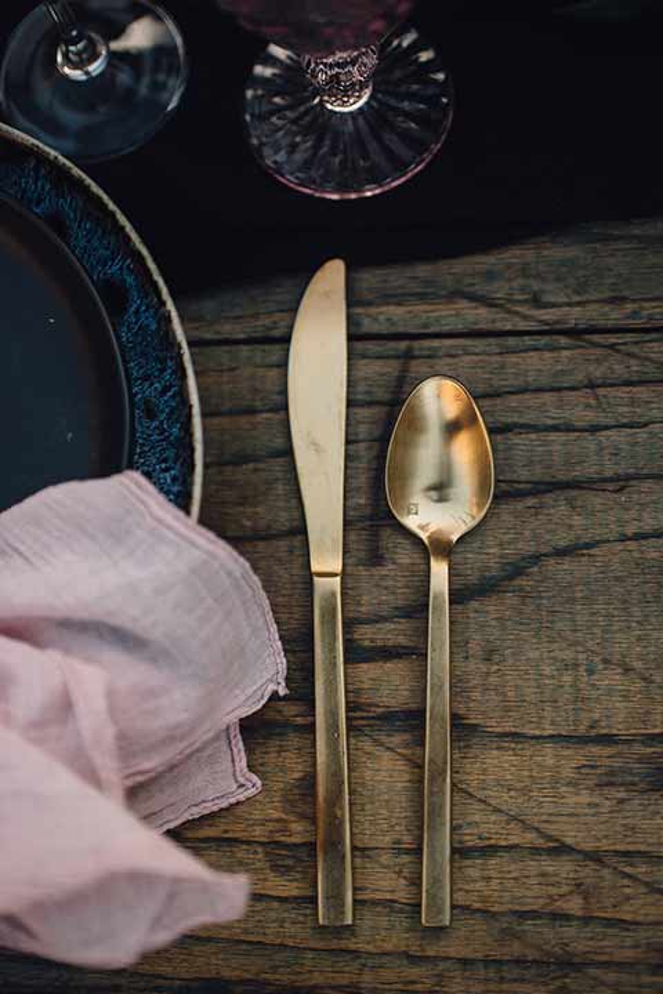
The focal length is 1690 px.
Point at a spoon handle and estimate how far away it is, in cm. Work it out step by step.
Location: (438, 758)
Opposite edges: (435, 924), (441, 554)
Apparent span = sqrt((441 - 435)^2 + (924 - 554)^2) = 370 px
Real span ≈ 12.2 cm
Distance from the camera = focal length * real span / apparent span = 1690 * 12.2 / 370 = 55.7 cm
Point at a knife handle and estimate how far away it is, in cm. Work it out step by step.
Location: (330, 755)
Opposite edges: (328, 576), (336, 924)
Apparent span = sqrt((336 - 328)^2 + (924 - 576)^2) = 348 px
Real span ≈ 11.6 cm
Distance from the camera = focal length * real span / apparent span = 1690 * 11.6 / 348 = 56.3 cm
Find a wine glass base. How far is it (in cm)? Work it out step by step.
Location: (352, 133)
Opposite edges: (250, 138), (452, 105)
Apparent span = sqrt((452 - 250)^2 + (138 - 105)^2) = 205 px
Real span ≈ 7.6 cm
Distance from the camera = focal length * real span / apparent span = 1690 * 7.6 / 205 = 62.7 cm
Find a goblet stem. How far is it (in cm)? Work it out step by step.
Location: (343, 78)
Opposite edges: (314, 83), (375, 71)
Apparent span = sqrt((375 - 314)^2 + (83 - 71)^2) = 62 px
Real span ≈ 2.3 cm
Distance from the camera = focal length * real span / apparent span = 1690 * 2.3 / 62 = 62.7 cm
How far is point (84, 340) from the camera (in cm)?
58.1
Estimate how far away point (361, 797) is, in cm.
56.7
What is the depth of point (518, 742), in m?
0.57
